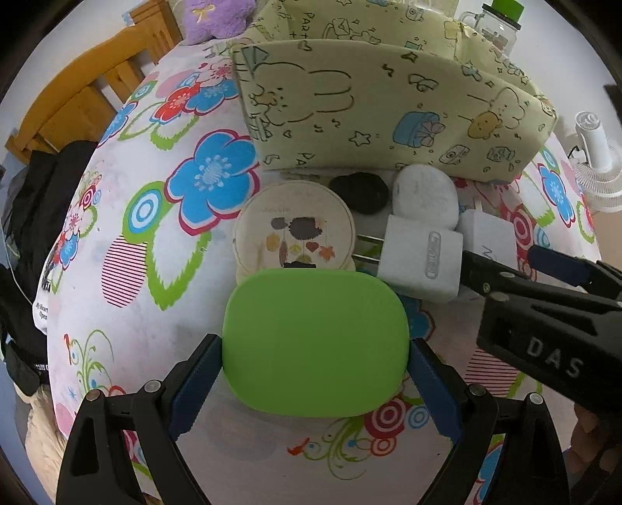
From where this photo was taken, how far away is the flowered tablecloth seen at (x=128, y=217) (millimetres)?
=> 153 millimetres
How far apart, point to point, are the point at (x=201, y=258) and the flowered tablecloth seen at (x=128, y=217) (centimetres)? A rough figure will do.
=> 9 centimetres
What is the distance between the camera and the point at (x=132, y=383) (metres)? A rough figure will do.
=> 0.12 metres
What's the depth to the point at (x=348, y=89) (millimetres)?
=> 86 millimetres
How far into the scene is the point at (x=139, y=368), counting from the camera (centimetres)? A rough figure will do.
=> 13 centimetres
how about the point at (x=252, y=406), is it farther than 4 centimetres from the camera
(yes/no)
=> yes
